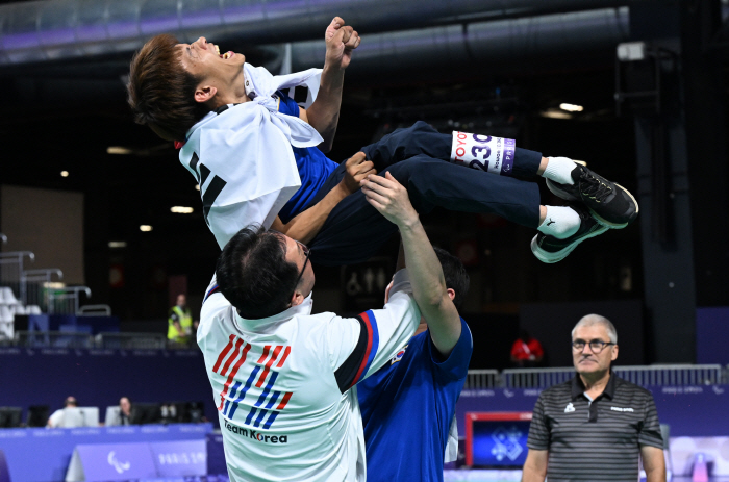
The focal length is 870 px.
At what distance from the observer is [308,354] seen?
2.49m

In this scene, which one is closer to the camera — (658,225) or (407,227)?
(407,227)

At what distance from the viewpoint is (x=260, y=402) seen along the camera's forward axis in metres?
2.53

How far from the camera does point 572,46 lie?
1437 centimetres

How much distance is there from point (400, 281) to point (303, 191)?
0.52 metres

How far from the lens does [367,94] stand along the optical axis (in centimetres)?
2255

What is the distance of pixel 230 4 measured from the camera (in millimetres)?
12492

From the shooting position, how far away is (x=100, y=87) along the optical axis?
58.0 feet

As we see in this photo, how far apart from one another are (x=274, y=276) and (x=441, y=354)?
660 mm

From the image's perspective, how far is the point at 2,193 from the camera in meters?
25.9

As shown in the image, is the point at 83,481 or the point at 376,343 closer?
the point at 376,343

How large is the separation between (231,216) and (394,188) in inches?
22.0

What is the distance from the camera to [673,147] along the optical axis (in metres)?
14.5

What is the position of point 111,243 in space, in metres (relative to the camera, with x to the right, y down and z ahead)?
(-10.63, 0.09, 36.59)

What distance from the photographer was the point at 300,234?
2908 millimetres

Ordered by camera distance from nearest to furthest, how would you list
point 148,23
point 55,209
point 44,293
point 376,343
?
point 376,343 < point 148,23 < point 44,293 < point 55,209

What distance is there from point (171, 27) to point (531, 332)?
979cm

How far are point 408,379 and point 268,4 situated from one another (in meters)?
10.4

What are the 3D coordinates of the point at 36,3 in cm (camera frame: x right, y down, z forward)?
(-520, -377, 1381)

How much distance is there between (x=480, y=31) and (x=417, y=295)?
12.6 meters

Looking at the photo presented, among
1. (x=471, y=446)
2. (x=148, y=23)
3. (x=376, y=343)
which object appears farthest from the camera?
(x=148, y=23)

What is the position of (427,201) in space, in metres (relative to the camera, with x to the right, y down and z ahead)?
(0.20, -0.13, 2.82)
